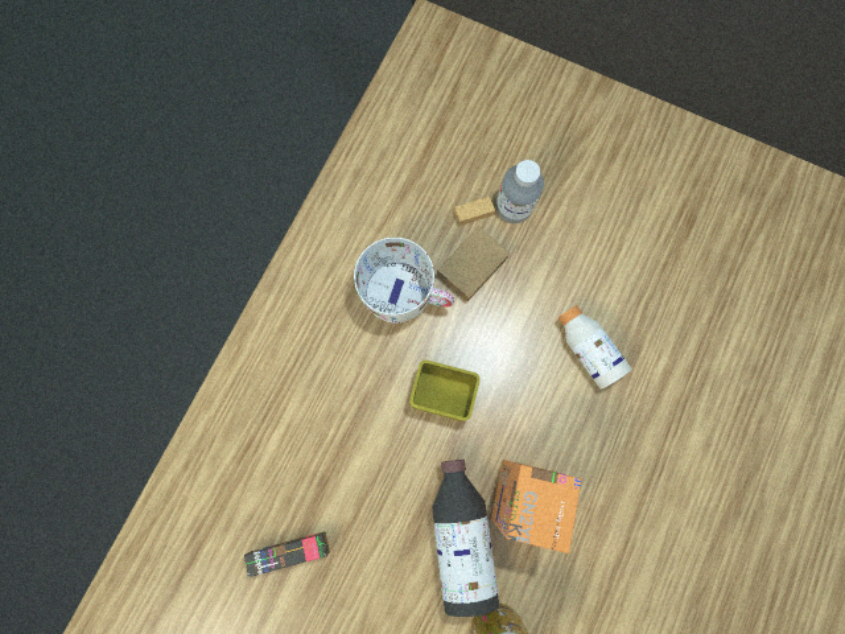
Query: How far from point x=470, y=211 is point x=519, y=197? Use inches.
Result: Roughly 3.4 inches.
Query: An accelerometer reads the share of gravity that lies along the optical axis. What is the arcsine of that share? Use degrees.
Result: Roughly 79 deg.
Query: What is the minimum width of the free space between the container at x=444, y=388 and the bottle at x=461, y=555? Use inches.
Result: Roughly 1.9 inches.
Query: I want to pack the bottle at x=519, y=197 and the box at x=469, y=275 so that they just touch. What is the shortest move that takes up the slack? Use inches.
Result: Roughly 1.6 inches.
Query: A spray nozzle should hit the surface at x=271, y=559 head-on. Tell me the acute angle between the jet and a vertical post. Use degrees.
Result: Roughly 0 deg.
